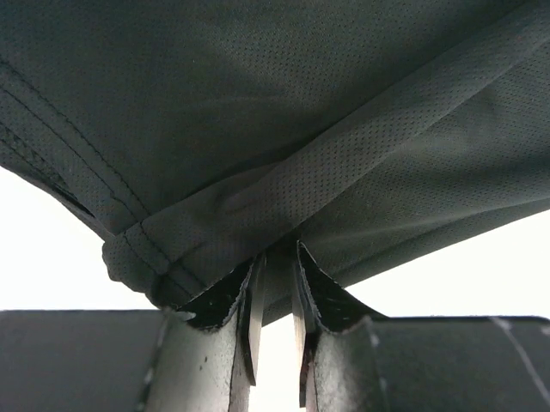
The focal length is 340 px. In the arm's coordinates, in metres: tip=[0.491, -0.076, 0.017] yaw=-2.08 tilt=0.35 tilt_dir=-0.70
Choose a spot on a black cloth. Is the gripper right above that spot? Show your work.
Black cloth: pixel (375, 130)
Where the gripper would land: (276, 249)
Error right in the image: about 0.034 m
Error up in the image: about 0.056 m
Image right, in the arm's axes = (cos(yaw), sin(yaw)) = (cos(-2.08), sin(-2.08)) = (-0.487, -0.873)
Image up, in the arm's axes = (-sin(yaw), cos(yaw)) = (0.873, -0.487)
Move = error right * image right + error up * image up = 0.034 * (-0.487, -0.873) + 0.056 * (0.873, -0.487) = (0.032, -0.057) m
New position = tip + move = (0.491, -0.076) + (0.032, -0.057) = (0.523, -0.133) m
Length of the move = sqrt(0.032^2 + (-0.057)^2) = 0.065 m
Lined up (within 0.02 m)? 0.065 >= 0.02, so no
